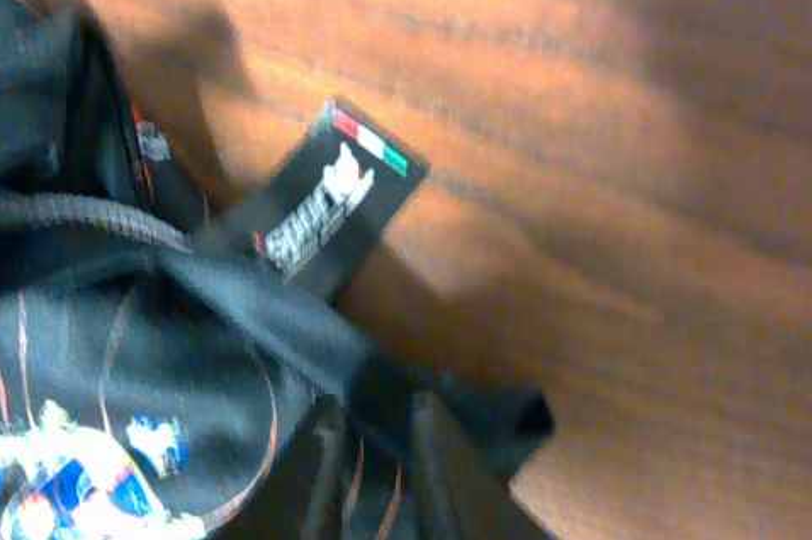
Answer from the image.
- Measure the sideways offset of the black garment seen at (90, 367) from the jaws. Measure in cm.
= left 6.6
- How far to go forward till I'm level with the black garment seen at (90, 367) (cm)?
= 3.1
